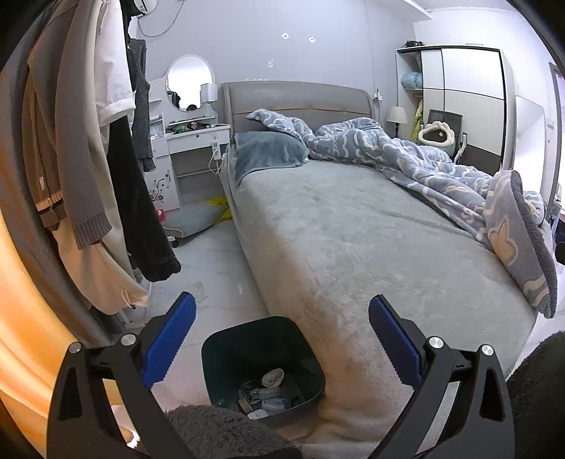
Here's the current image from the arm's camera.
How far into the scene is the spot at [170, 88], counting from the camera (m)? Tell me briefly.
Approximately 1.371 metres.

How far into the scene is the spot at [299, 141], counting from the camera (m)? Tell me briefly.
Approximately 1.200 metres.

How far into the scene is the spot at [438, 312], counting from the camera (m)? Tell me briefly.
Approximately 0.250 metres.

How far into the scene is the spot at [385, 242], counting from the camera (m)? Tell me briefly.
Approximately 0.436 metres.

